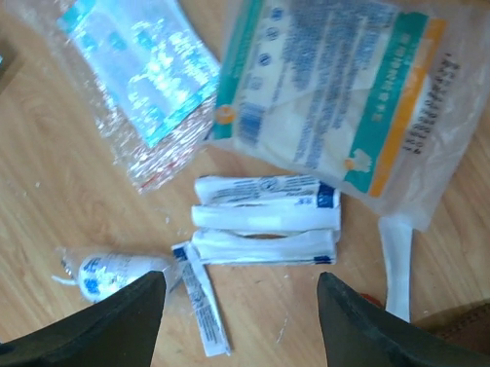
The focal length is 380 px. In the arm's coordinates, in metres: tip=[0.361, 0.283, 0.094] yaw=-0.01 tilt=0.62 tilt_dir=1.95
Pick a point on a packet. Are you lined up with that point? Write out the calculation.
Packet: pixel (359, 94)
Where the gripper would land, going straight down: (276, 231)
Error right in the image ≈ 0.039 m
Error up in the image ≈ 0.071 m
Image right, in the arm's axes = (cos(yaw), sin(yaw)) = (cos(-0.01), sin(-0.01)) = (1.000, -0.010)
Image up, in the arm's axes = (-sin(yaw), cos(yaw)) = (0.010, 1.000)
Move = error right × image right + error up × image up = 0.039 × (1.000, -0.010) + 0.071 × (0.010, 1.000) = (0.040, 0.071) m
New position = tip + move = (0.361, 0.283) + (0.040, 0.071) = (0.401, 0.354) m
Length of the move = √(0.040² + 0.071²) = 0.081 m
Lined up (within 0.02 m)? 0.081 ≥ 0.02, so no
